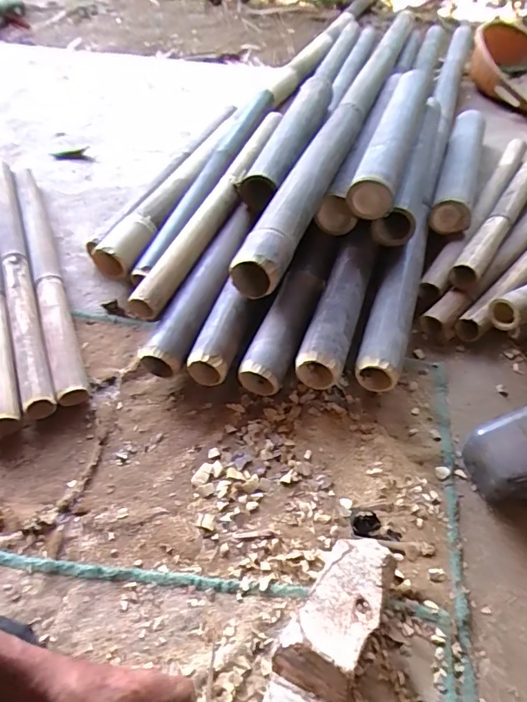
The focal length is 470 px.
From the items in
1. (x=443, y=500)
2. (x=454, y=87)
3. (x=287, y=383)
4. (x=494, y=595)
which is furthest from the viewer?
(x=454, y=87)

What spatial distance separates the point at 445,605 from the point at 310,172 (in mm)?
634

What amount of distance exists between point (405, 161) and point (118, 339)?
1.992ft

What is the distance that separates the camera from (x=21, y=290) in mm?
776

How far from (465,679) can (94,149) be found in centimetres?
119.9

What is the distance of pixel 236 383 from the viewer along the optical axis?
723 millimetres

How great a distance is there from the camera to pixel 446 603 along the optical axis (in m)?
0.56

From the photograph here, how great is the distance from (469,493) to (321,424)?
0.22 meters

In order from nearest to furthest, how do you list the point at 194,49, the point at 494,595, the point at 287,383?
the point at 494,595 < the point at 287,383 < the point at 194,49

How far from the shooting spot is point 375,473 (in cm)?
65.8

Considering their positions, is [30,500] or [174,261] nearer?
[30,500]

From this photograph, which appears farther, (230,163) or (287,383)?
(230,163)

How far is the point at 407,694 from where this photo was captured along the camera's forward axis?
0.50 metres

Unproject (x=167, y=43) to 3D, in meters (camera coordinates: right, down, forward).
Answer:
(-0.413, -1.322, 2.017)

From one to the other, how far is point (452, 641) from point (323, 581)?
0.16 m

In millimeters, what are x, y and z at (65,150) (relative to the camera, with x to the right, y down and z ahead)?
(-484, -491, 1151)

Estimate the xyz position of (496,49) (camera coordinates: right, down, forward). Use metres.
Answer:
(0.753, -0.976, 1.519)

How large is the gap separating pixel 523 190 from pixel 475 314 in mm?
431

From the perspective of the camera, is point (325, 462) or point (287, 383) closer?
point (325, 462)

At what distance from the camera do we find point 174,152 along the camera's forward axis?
112.4 cm

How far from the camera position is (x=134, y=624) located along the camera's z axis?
0.54 metres

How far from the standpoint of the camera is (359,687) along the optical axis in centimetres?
50.7

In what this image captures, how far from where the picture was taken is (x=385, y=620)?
541 mm
